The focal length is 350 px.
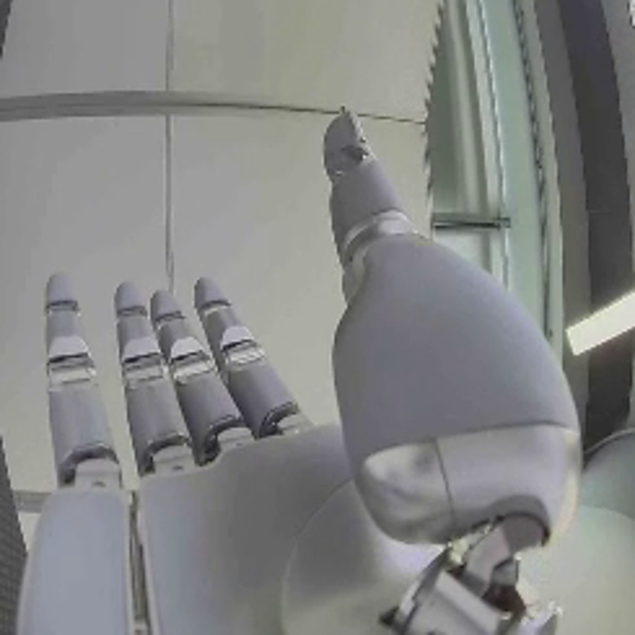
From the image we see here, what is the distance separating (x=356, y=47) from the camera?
2.974 ft

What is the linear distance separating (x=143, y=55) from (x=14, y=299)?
2.172 ft

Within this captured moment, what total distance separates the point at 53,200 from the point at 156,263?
329mm

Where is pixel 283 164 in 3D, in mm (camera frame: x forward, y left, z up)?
(931, 95, 339)

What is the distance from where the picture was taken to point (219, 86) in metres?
0.838

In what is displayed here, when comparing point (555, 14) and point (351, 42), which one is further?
point (555, 14)

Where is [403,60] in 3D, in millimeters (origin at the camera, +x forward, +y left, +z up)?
(964, -279, 646)

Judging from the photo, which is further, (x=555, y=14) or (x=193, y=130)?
(x=555, y=14)

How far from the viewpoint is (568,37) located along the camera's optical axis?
59.58 inches

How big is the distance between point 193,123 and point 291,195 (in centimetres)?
32.0

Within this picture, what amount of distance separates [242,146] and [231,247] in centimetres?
22.6

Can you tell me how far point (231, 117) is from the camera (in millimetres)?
870

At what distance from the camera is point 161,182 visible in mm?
853

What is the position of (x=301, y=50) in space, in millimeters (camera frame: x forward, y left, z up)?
(866, 46, 601)

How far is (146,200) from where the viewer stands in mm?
850

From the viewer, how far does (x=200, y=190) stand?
2.898ft

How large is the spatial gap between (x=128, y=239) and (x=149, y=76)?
361 mm

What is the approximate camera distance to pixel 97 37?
69.0cm

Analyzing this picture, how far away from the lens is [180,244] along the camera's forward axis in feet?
2.925

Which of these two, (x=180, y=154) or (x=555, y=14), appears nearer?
(x=180, y=154)

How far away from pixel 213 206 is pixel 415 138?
0.673 metres
